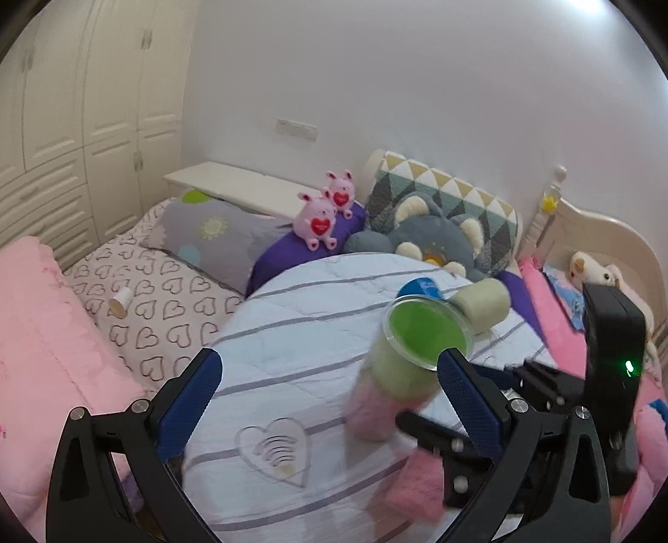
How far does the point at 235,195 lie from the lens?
111.1cm

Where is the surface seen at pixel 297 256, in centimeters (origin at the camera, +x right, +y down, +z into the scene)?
(-9.3, -3.9, 66.4)

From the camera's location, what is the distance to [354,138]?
1.139m

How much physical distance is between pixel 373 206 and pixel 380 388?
93.4 centimetres

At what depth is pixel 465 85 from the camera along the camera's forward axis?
0.816m

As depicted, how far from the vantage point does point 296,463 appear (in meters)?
0.176

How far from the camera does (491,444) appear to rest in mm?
57

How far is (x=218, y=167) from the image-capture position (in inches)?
54.57

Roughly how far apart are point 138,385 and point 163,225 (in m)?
0.796

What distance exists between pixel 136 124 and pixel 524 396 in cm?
187.8

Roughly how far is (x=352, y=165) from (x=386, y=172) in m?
0.274

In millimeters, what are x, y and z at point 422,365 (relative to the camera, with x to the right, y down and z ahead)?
(53, 56, 143)

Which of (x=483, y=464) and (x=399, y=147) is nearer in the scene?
(x=483, y=464)

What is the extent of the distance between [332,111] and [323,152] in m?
0.217

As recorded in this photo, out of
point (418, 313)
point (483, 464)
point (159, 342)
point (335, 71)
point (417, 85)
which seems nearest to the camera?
point (483, 464)

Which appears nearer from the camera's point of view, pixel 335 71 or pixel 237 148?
pixel 335 71

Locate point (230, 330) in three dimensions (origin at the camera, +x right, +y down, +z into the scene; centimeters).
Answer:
(-11.8, 6.7, 27.7)

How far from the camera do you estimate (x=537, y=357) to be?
33.6 centimetres

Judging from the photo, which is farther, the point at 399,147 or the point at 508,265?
the point at 399,147

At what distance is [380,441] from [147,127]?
1.847 m

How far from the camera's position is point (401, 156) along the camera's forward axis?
3.449ft

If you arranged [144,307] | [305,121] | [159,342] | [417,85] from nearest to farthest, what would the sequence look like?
[159,342] → [144,307] → [417,85] → [305,121]

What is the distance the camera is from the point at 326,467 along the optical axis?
178 mm
